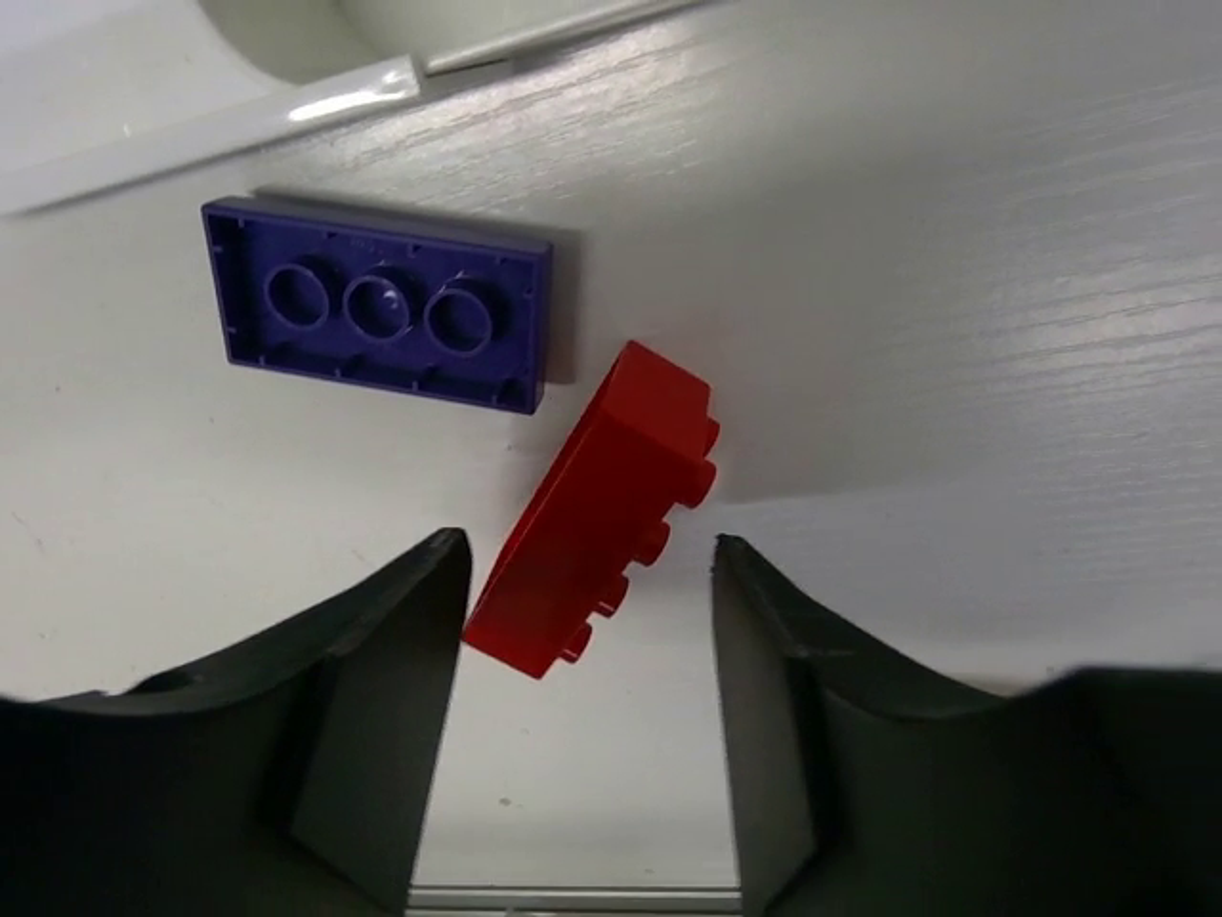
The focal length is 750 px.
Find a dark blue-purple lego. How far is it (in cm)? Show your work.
Pixel: (340, 295)
Endpoints: (213, 271), (545, 328)
Span in the image = √((545 - 213)² + (328 - 271)²) = 337 px
Physical span ≈ 6.3 cm
Depth = focal length × physical span / span in the image = 750 × 6.3 / 337 = 14.0 cm
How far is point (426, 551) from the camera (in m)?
0.13
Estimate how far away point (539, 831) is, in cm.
23.7
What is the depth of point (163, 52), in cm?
13.2
